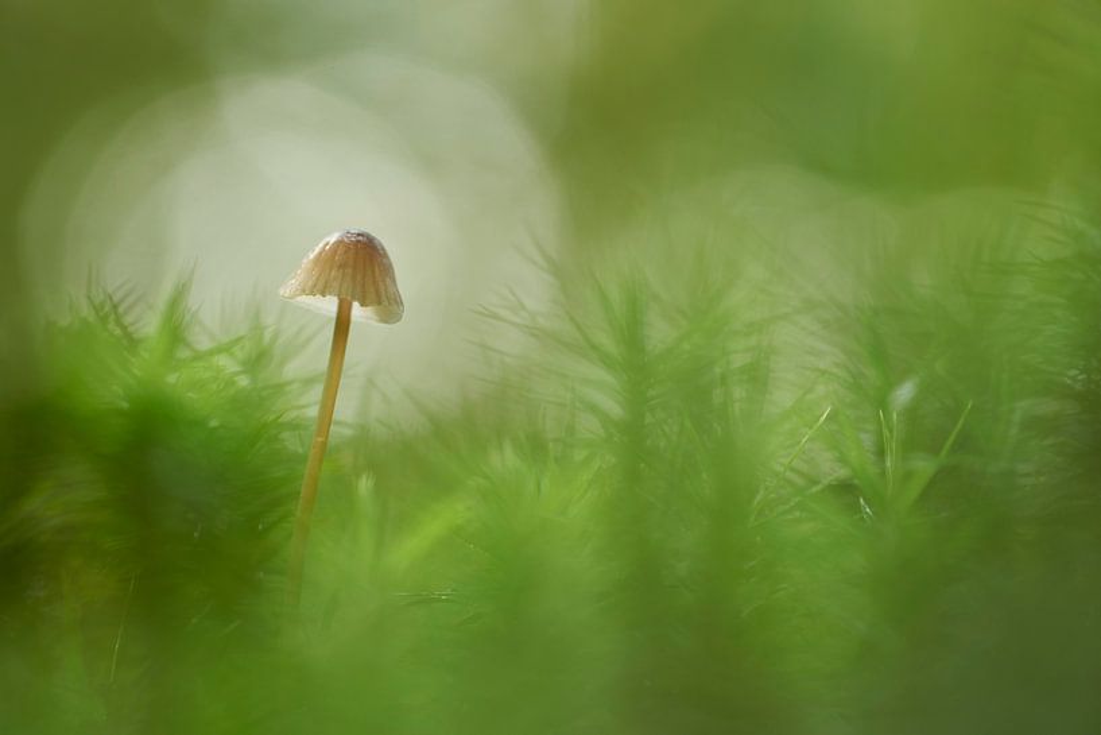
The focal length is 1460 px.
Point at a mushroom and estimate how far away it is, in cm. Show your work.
Location: (349, 297)
Edge pixels: (290, 602), (357, 229)
Span in the image = √((357 - 290)² + (602 - 229)²) = 379 px
Physical span ≈ 4.7 cm
Depth = focal length × physical span / span in the image = 1460 × 4.7 / 379 = 18.1 cm
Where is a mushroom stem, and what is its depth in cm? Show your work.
Location: (317, 452)
Edge pixels: (290, 603), (347, 298)
Span in the image = √((347 - 290)² + (603 - 298)²) = 310 px
Physical span ≈ 3.0 cm
Depth = focal length × physical span / span in the image = 1460 × 3.0 / 310 = 14.1 cm
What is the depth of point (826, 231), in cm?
13.9
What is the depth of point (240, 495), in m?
0.138
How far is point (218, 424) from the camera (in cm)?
14.1
